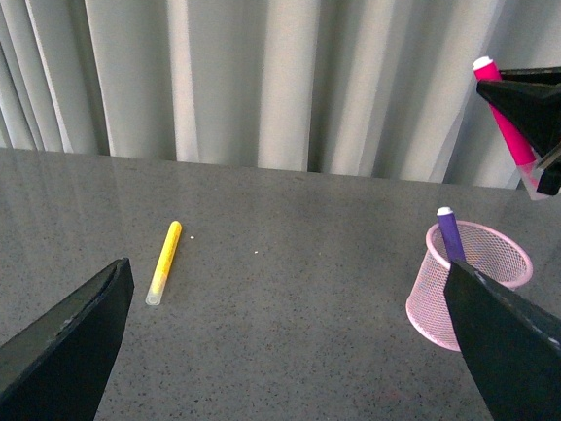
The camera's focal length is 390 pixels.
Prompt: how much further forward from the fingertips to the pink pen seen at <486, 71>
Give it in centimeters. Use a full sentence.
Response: Moving straight along its axis, the tool tip reaches the level of the pink pen seen at <486, 71> after 22.1 centimeters.

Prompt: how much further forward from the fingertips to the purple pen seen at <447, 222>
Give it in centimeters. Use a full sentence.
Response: Moving straight along its axis, the tool tip reaches the level of the purple pen seen at <447, 222> after 22.8 centimeters.

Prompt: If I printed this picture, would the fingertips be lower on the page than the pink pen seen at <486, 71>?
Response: Yes.

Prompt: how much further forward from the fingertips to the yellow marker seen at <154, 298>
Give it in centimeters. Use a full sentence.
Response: Moving straight along its axis, the tool tip reaches the level of the yellow marker after 22.3 centimeters.

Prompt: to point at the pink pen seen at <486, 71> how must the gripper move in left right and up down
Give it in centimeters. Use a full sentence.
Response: The planar move that aligns the end effector with the pink pen seen at <486, 71> is 17.1 centimeters to the right and 0.4 centimeters up.

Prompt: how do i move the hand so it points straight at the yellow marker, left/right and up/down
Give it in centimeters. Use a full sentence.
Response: The lateral and vertical move bringing the gripper in line with the yellow marker is 11.0 centimeters to the left and 23.3 centimeters down.

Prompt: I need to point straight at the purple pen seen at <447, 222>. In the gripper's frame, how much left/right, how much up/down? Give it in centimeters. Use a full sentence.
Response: The alignment correction needed for the purple pen seen at <447, 222> in the tool frame is 18.0 centimeters to the right and 13.9 centimeters down.

